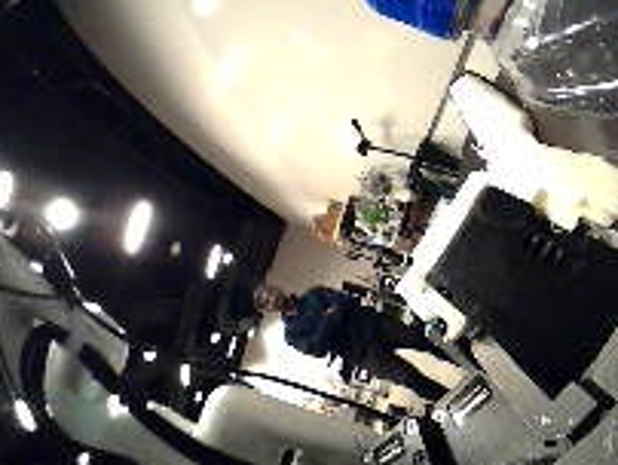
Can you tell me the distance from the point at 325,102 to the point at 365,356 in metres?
1.645

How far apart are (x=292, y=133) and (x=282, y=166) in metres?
0.776

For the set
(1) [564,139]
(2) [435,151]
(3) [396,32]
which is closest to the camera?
(1) [564,139]

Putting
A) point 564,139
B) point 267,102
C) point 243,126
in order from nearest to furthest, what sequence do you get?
point 564,139 → point 267,102 → point 243,126

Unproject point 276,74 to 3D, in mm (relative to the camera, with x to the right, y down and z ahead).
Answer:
(-221, -858, 1183)

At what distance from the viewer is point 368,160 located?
168.8 cm

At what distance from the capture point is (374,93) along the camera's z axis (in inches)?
40.24

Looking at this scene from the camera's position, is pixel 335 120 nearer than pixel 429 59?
No

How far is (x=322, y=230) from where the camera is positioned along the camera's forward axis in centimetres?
293.3

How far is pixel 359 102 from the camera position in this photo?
1.133 metres

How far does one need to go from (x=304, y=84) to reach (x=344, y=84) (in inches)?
9.64

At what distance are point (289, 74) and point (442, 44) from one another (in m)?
0.814

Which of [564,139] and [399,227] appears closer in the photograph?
[564,139]

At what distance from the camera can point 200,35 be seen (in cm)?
105.3

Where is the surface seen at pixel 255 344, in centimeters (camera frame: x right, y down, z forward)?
(-139.9, 270.7, 569.3)

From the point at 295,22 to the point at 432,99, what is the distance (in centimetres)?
70.2

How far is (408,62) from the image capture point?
0.758m

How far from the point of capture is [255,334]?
5.729m

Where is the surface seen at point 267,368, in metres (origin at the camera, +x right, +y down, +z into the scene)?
(-1.128, 3.257, 5.467)

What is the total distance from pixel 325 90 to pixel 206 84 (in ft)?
3.239

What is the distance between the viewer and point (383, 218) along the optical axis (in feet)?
5.467

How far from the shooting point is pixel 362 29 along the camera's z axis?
0.702m

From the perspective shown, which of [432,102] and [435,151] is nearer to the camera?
[432,102]
